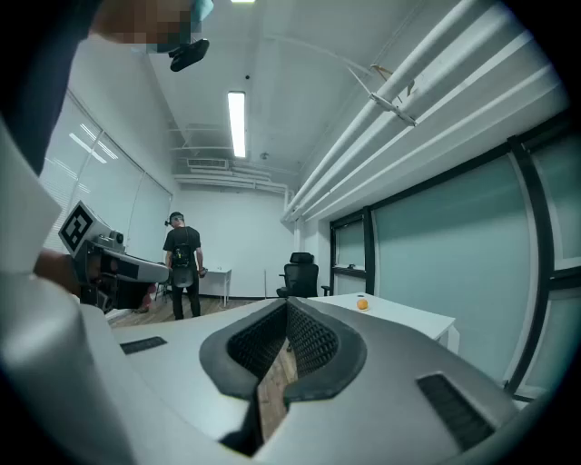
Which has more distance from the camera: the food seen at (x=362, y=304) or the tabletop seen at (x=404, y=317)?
It's the food.
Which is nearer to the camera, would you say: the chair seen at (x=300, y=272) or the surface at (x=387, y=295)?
The surface at (x=387, y=295), I think.
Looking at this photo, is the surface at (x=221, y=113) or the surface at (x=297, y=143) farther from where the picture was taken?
I'd go with the surface at (x=297, y=143).
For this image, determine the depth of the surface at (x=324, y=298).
About 115 cm from the camera.
